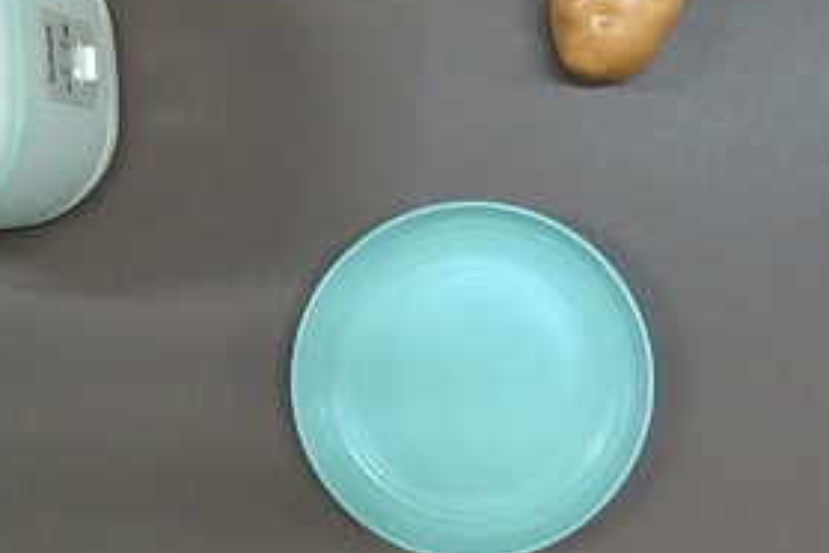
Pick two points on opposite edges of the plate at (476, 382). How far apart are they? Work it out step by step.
Real span ≈ 20.1 cm
Edges: (289, 383), (655, 383)
Span in the image = 655 - 289 = 366 px
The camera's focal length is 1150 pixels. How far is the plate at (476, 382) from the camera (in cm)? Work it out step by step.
Distance from the camera = focal length × real span / span in the image = 1150 × 20.1 / 366 = 63.2 cm
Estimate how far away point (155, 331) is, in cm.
64.9
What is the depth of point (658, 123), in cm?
64.6
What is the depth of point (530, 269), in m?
0.640
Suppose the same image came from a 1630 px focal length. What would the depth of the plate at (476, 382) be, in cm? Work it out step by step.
Distance from the camera = focal length × real span / span in the image = 1630 × 20.1 / 366 = 89.5 cm
